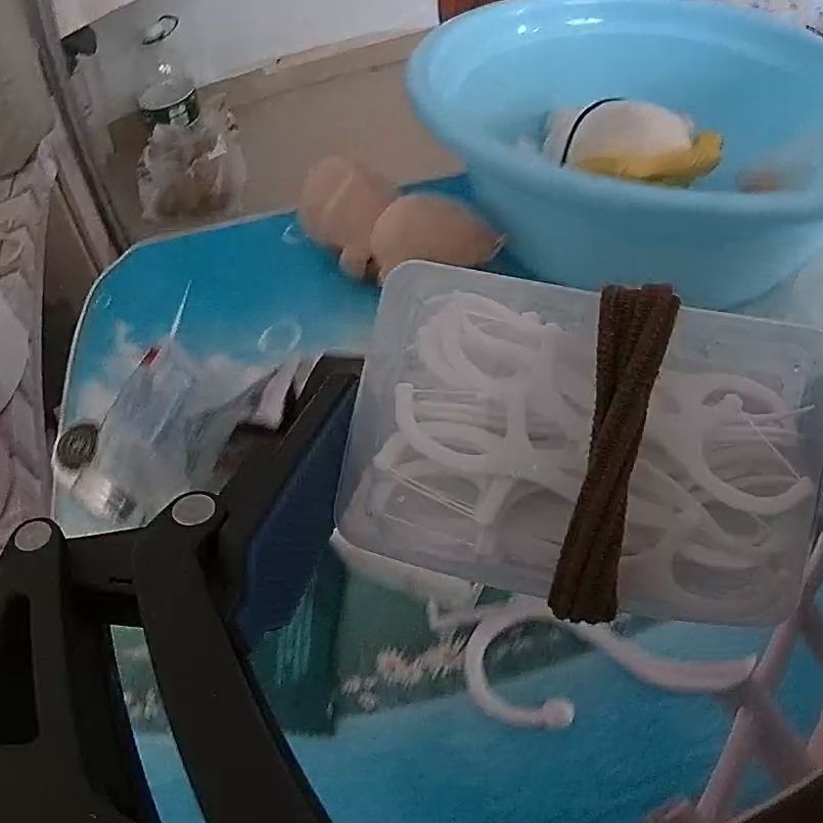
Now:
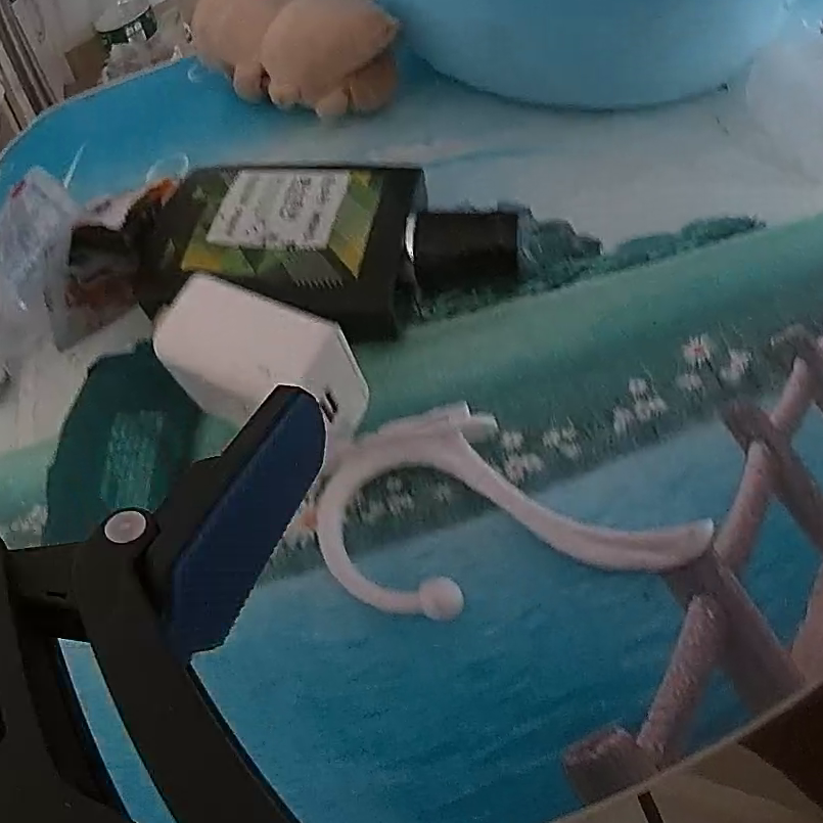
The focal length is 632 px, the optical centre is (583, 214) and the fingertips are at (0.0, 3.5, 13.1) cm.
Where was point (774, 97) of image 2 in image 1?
[816, 302]
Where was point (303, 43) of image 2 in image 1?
[419, 249]
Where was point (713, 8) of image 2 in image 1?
[770, 247]
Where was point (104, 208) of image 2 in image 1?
[257, 400]
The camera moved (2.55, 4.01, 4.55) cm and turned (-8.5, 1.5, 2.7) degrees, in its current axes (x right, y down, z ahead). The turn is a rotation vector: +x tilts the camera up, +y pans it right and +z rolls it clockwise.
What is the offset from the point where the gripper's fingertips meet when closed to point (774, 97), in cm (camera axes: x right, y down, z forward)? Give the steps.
Same point in image 1: (816, 302)
Lens distortion: too large to triangulate
Depth ≈ 23.0 cm
Right of the camera ≈ 7.3 cm
Down from the camera ≈ -4.4 cm
From the fingertips = (right, down, depth) − fingertips = (7.3, -4.4, 23.0) − (0.0, 3.5, 13.1) = (7.3, -7.9, 9.9) cm
If I closed now, would that point be between the fingertips? no
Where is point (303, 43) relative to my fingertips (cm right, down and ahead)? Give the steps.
Same point in image 1: (419, 249)
Lens distortion: too large to triangulate
Depth ≈ 20.9 cm
Right of the camera ≈ -10.2 cm
Down from the camera ≈ -6.3 cm
From the fingertips = (right, down, depth) − fingertips = (-10.2, -6.3, 20.9) − (0.0, 3.5, 13.1) = (-10.2, -9.8, 7.8) cm
If I closed now, would that point be between the fingertips? no
